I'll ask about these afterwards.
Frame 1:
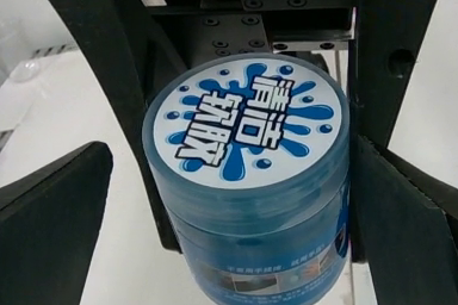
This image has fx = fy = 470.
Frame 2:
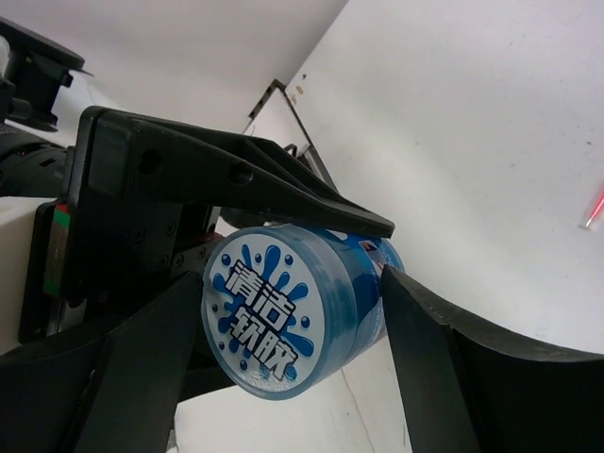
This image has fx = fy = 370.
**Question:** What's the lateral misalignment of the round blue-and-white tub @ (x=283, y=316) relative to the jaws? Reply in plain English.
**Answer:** Looks like 2 millimetres to the left.

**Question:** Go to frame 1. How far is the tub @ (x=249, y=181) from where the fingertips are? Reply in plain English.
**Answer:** Around 26 millimetres to the tub @ (x=249, y=181).

